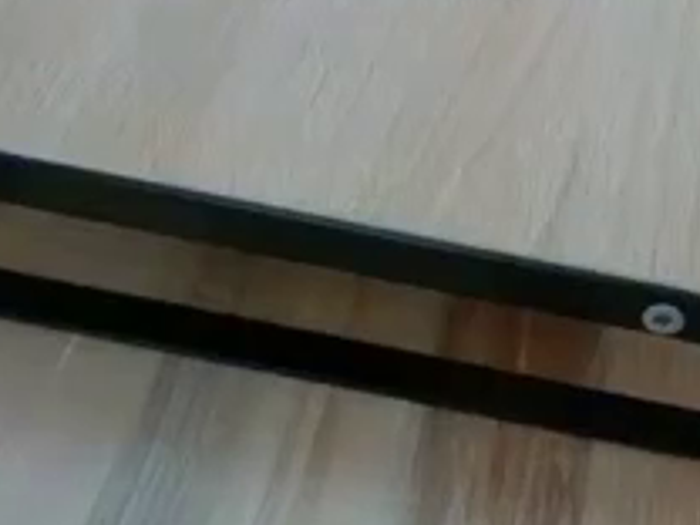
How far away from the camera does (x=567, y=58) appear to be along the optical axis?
0.718 ft

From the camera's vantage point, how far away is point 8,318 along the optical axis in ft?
0.76

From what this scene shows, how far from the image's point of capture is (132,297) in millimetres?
233

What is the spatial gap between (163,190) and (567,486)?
0.300ft

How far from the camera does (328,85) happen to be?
213 mm

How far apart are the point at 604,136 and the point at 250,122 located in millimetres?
65

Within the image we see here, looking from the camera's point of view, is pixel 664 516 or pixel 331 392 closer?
pixel 664 516

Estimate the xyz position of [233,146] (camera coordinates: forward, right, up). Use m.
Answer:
(0.203, -0.019, 0.020)

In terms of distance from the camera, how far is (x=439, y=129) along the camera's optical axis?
20.6 centimetres

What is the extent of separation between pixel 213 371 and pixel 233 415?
0.037 feet

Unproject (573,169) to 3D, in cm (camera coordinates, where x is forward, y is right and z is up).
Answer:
(19.9, 4.1, 1.7)

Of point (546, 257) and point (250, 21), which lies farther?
point (250, 21)

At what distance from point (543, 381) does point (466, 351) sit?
0.058 feet

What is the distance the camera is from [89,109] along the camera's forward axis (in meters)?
0.21

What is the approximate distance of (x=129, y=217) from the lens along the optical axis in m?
0.20

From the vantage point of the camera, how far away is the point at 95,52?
0.22 m

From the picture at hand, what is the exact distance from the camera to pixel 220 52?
21.9cm

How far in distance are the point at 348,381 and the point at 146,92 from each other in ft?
0.21

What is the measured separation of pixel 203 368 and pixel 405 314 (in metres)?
0.04

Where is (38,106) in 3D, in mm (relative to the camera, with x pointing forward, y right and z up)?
(209, -54, 27)
